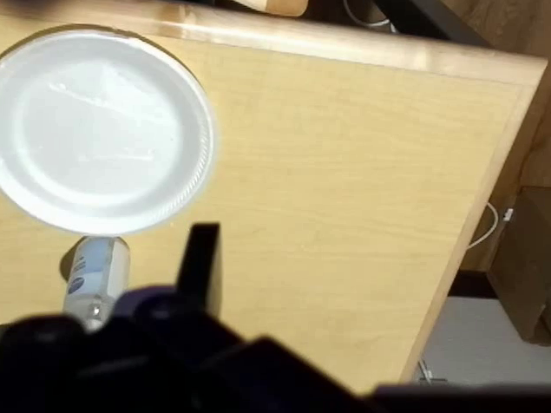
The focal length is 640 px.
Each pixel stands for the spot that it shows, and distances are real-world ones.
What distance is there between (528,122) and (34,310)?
1.352 m

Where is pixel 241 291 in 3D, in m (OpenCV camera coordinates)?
(-0.040, 0.100, 0.755)

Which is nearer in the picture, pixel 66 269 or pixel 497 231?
pixel 66 269

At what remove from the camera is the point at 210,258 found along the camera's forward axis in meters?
0.137

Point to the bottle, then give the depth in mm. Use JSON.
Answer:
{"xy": [96, 277], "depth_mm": 620}

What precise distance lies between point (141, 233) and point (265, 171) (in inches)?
6.02

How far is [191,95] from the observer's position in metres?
0.591

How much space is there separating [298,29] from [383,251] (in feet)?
0.950

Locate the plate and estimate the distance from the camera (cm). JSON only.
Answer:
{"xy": [94, 129], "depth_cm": 60.5}

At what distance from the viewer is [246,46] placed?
0.580m

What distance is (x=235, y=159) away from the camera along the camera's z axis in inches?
25.45

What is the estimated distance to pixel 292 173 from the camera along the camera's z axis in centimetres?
66.5

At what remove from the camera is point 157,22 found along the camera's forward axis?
1.839 feet

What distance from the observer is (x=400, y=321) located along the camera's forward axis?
819 mm

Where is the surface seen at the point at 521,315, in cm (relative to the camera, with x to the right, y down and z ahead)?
(67.4, 29.7, 176.3)

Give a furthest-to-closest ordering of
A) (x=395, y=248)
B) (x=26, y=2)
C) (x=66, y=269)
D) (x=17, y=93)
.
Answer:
(x=395, y=248) → (x=66, y=269) → (x=17, y=93) → (x=26, y=2)

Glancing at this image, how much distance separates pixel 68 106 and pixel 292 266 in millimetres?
309

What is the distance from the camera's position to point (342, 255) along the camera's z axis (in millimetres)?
742

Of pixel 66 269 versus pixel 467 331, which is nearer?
pixel 66 269
